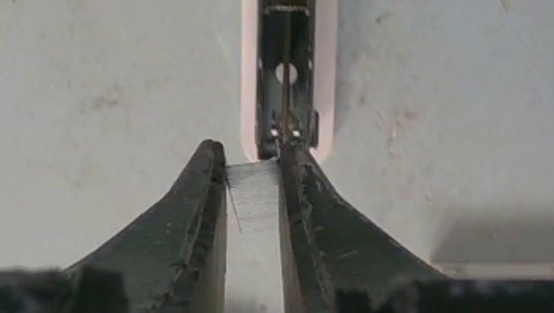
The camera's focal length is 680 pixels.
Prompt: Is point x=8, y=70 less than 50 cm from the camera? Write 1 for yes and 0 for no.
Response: 1

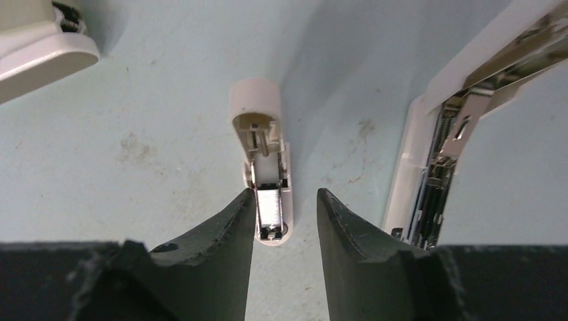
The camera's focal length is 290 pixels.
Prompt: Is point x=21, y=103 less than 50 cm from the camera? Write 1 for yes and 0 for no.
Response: 1

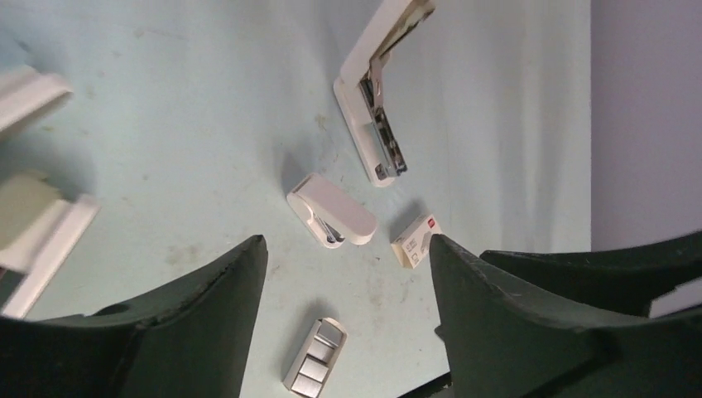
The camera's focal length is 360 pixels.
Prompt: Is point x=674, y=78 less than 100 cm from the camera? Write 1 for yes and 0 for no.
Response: 1

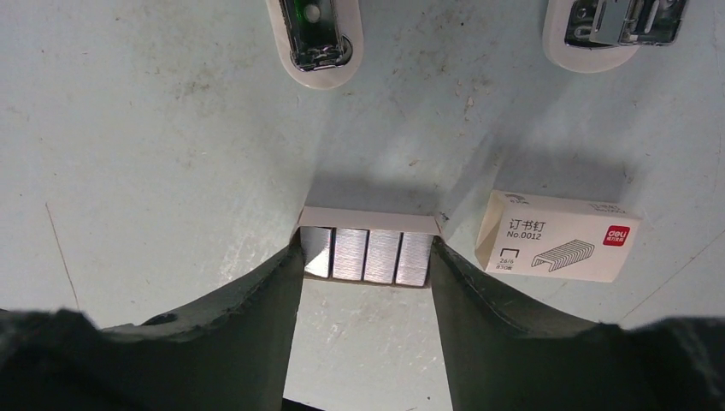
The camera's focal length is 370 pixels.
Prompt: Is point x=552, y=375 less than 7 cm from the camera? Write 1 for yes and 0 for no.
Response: 1

